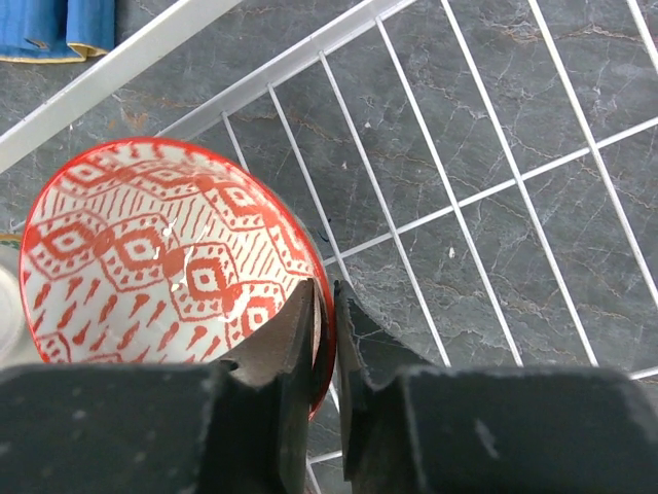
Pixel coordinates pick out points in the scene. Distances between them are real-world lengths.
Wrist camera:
How far would I have to move to get from point column 202, row 291 to point column 318, row 308 in a straight line? Use a full sentence. Point column 202, row 291 and point column 318, row 308 sit about 72 millimetres from each other.
Measure the straight-line distance from point column 487, row 196 to point column 83, row 347. Use a full sentence. The actual distance between point column 487, row 196 and point column 83, row 347 is close to 190 millimetres.
Is point column 536, row 169 nearer the camera than point column 83, row 347, or is it the reverse? Use a full sentence. From the camera's viewpoint, the closer of point column 536, row 169 and point column 83, row 347 is point column 83, row 347.
how far is it point column 536, row 169 to point column 210, row 130
Use a full sentence. The real-world distance between point column 536, row 169 and point column 210, row 130 is approximately 180 millimetres.
